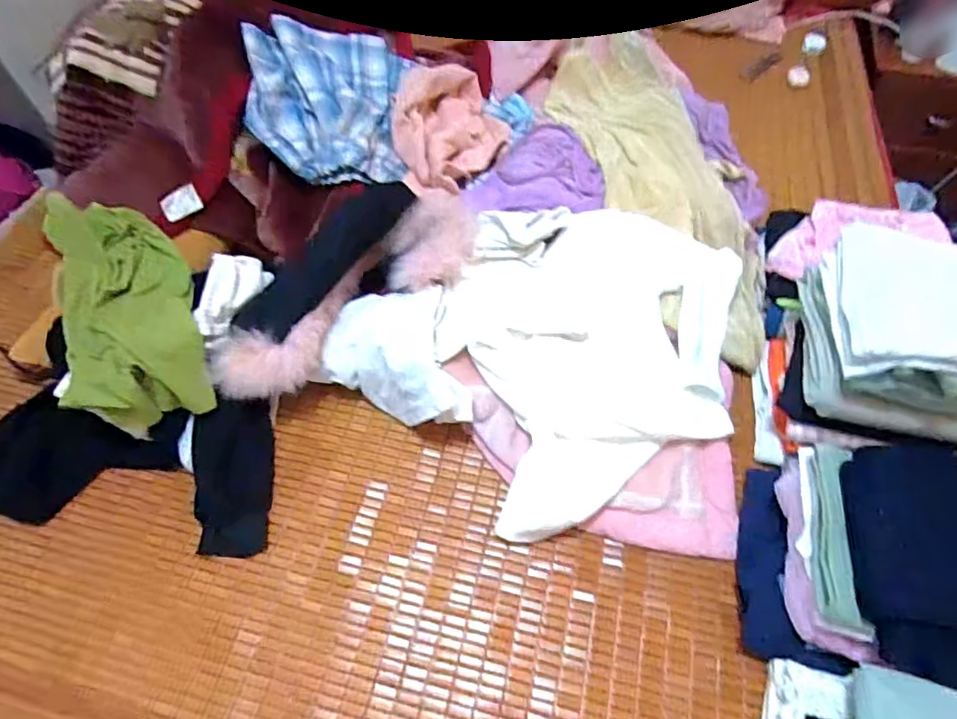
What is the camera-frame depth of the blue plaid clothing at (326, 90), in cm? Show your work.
Opposite edges: (248, 63), (412, 63)
Real size across the line of sight ≈ 31.7 cm
Apparent size = 412 - 248 = 164 px
Focal length ≈ 570 px
Distance = focal length · real size / apparent size = 570 · 31.7 / 164 = 110.2 cm
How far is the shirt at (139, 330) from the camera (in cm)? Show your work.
Opposite edges: (119, 207), (141, 438)
Real size across the line of sight ≈ 35.6 cm
Apparent size = √((141 - 119)² + (438 - 207)²) = 232 px
Distance = focal length · real size / apparent size = 570 · 35.6 / 232 = 87.5 cm
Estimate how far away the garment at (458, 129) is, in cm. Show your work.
Opposite edges: (452, 63), (452, 192)
Real size across the line of sight ≈ 25.1 cm
Apparent size = 192 - 63 = 129 px
Distance = focal length · real size / apparent size = 570 · 25.1 / 129 = 110.9 cm
